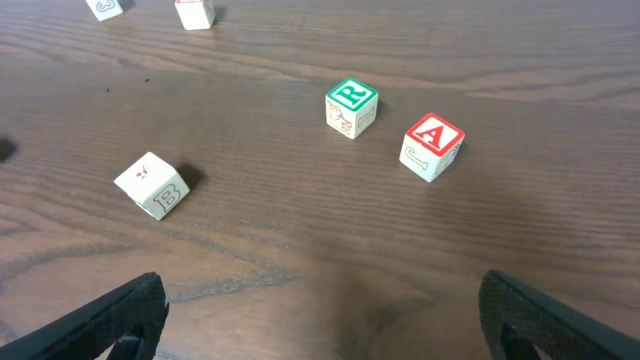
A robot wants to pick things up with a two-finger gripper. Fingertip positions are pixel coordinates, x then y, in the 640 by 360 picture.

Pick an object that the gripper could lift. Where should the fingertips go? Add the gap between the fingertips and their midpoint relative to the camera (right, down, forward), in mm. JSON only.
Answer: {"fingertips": [[316, 95], [390, 139]], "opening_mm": 77, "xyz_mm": [28, -51, 264]}

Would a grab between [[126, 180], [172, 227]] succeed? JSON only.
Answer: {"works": true}

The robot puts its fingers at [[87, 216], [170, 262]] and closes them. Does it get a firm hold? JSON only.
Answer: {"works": false, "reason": "misses"}

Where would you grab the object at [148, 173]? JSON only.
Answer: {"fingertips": [[129, 222], [182, 166]]}

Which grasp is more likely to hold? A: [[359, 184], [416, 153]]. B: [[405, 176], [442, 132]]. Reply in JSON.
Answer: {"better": "B", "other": "finger_hits_object"}

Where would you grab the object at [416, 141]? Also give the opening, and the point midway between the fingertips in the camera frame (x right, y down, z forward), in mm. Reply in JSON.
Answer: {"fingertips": [[370, 157], [484, 149]], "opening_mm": 85, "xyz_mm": [82, -18, 239]}

